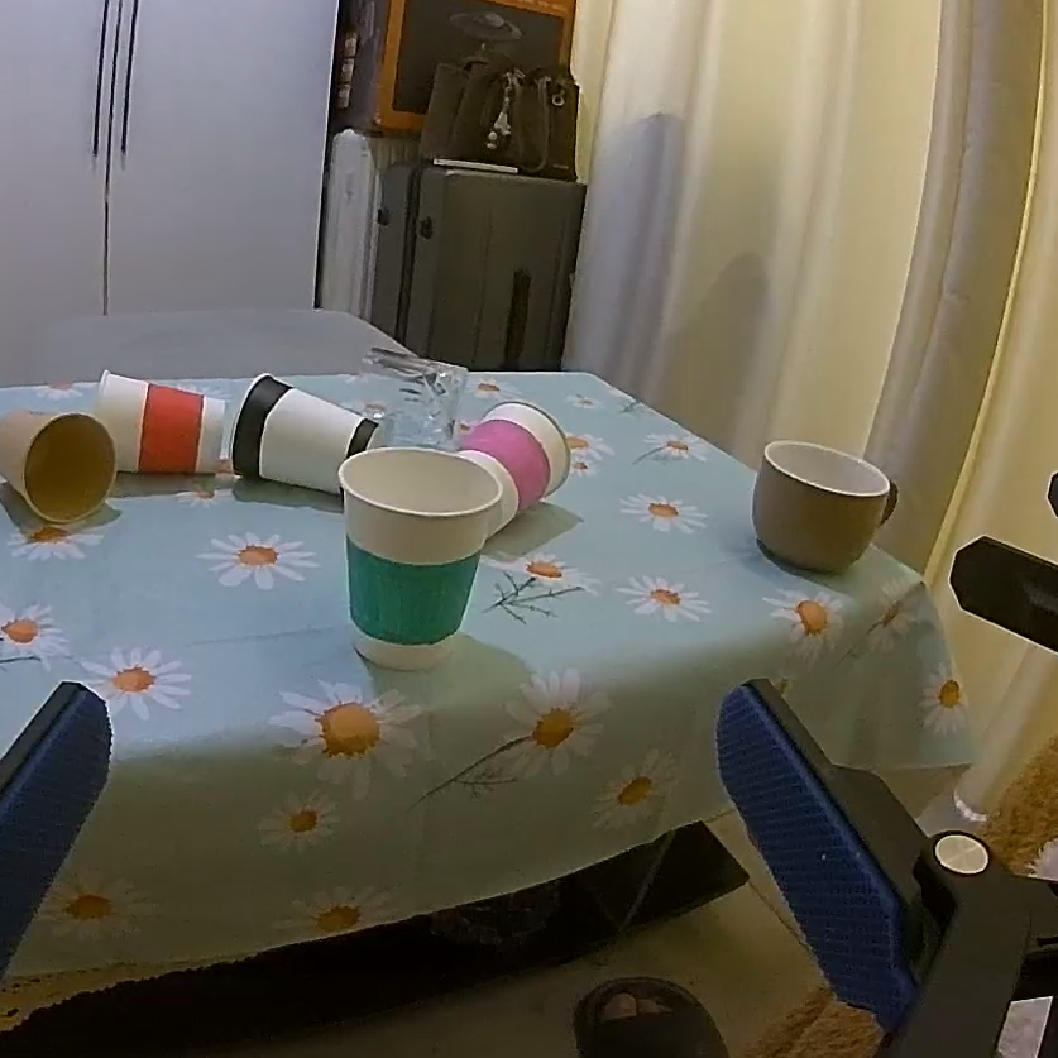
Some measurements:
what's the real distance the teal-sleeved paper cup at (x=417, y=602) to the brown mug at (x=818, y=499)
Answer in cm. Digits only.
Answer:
29.5
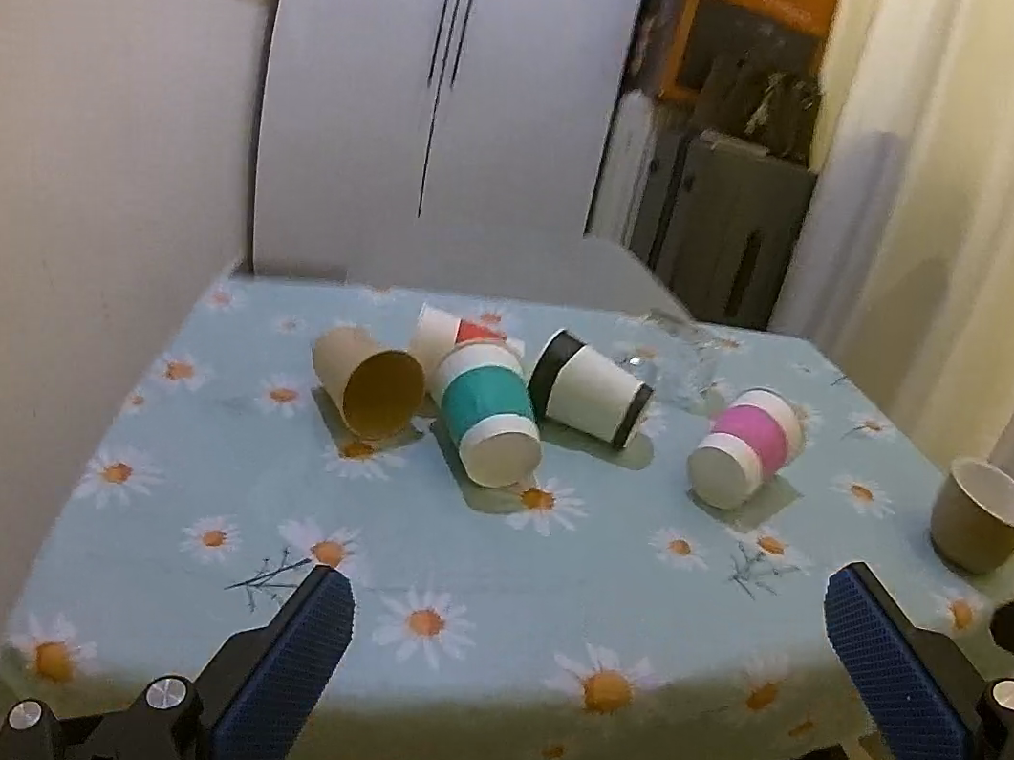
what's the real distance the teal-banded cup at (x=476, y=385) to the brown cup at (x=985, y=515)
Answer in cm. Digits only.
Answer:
41.6
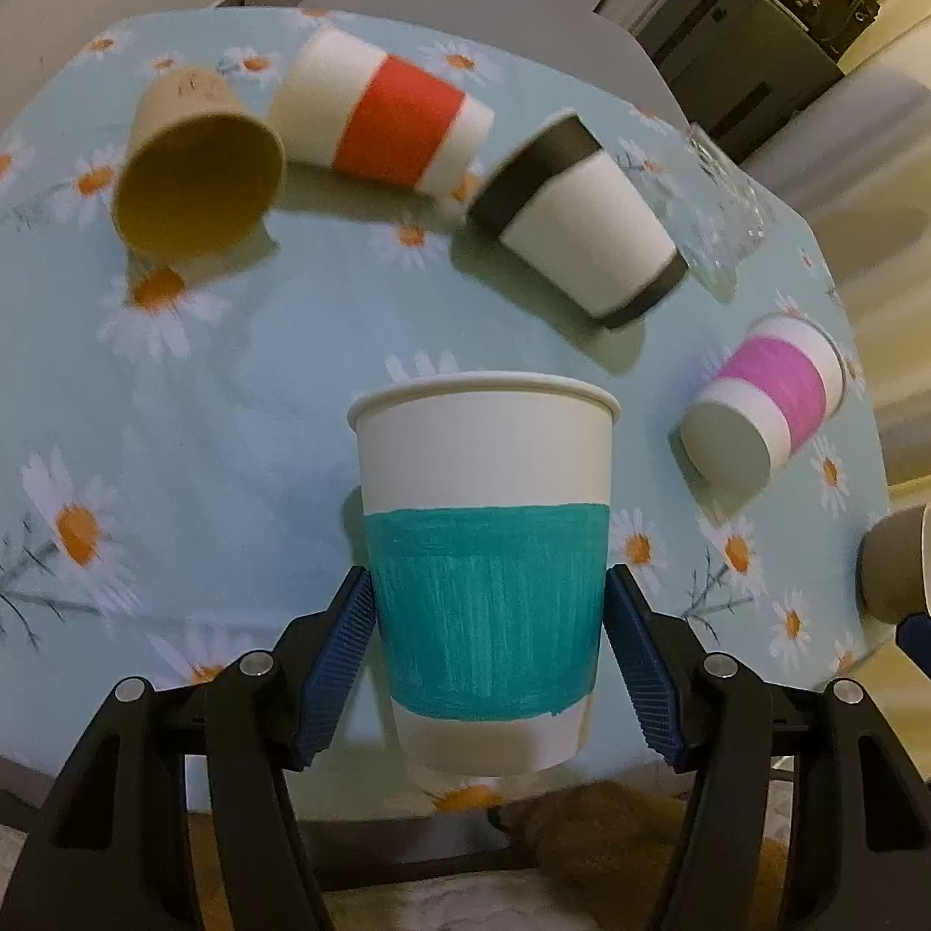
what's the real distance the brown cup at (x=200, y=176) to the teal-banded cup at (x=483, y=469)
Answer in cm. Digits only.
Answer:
16.9
